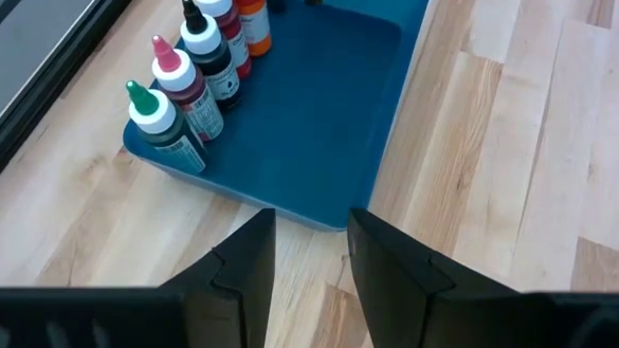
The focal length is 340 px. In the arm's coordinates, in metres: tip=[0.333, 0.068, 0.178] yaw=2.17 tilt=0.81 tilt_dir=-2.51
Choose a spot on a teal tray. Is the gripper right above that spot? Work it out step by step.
Teal tray: at (311, 120)
Where the gripper would land: (304, 290)
Offset right in the image ≈ 0.011 m
Offset up in the image ≈ 0.151 m
Image right, in the arm's axes = (cos(yaw), sin(yaw)) = (cos(2.17), sin(2.17)) = (-0.564, 0.826)
Image up, in the arm's axes = (-sin(yaw), cos(yaw)) = (-0.826, -0.564)
Move = offset right × image right + offset up × image up = 0.011 × (-0.564, 0.826) + 0.151 × (-0.826, -0.564) = (-0.131, -0.076) m
New position = tip + move = (0.333, 0.068) + (-0.131, -0.076) = (0.202, -0.008) m
Length of the move = √((-0.131)² + (-0.076)²) = 0.151 m
Lined up (within 0.02 m)? 0.151 ≥ 0.02, so no
